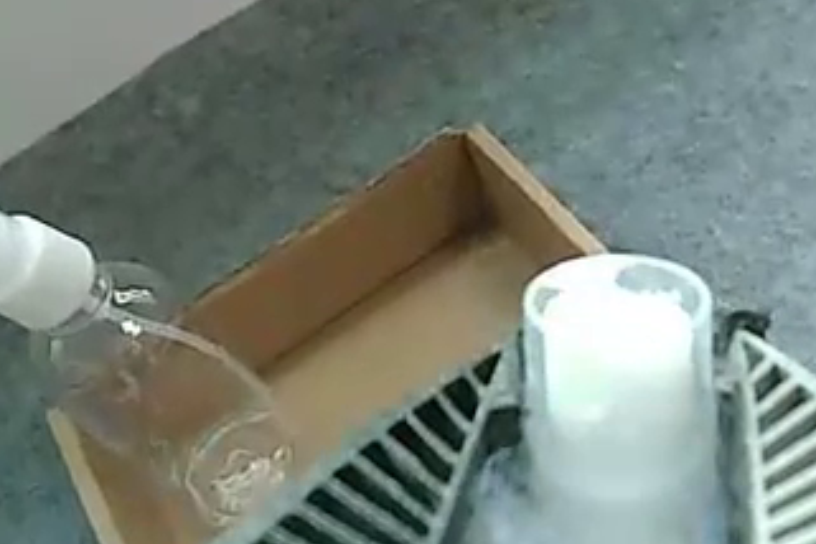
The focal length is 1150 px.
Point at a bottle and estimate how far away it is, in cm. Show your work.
Pixel: (148, 390)
Endpoints: (58, 372), (149, 270)
Apparent span = sqrt((149 - 58)**2 + (372 - 270)**2) = 137 px
Actual span ~ 3.2 cm
Distance from the camera = focal length * actual span / apparent span = 1150 * 3.2 / 137 = 26.9 cm
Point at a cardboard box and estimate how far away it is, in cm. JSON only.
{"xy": [397, 288], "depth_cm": 38.3}
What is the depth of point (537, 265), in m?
0.377
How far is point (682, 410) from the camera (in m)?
0.118
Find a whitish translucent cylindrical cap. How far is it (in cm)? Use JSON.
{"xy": [26, 270], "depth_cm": 25.3}
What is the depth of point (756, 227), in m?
0.370
